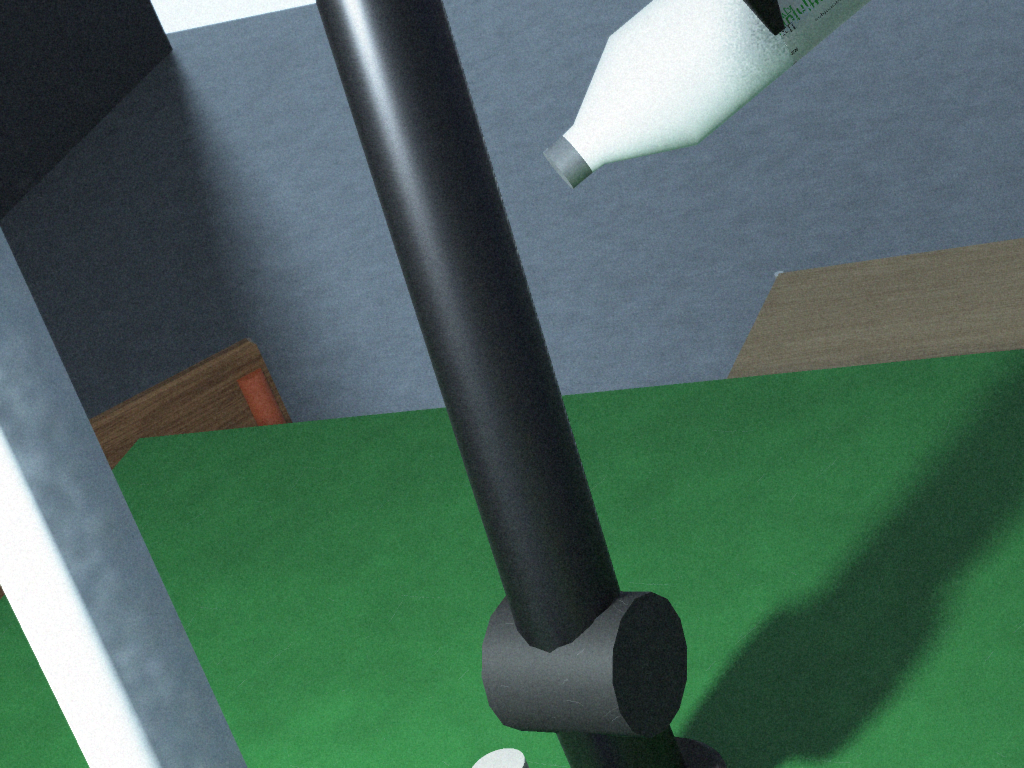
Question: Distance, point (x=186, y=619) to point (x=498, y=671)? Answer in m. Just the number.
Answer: 0.54

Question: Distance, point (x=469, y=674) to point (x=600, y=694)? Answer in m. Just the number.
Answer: 0.33

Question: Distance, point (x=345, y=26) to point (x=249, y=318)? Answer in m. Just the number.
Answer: 3.59

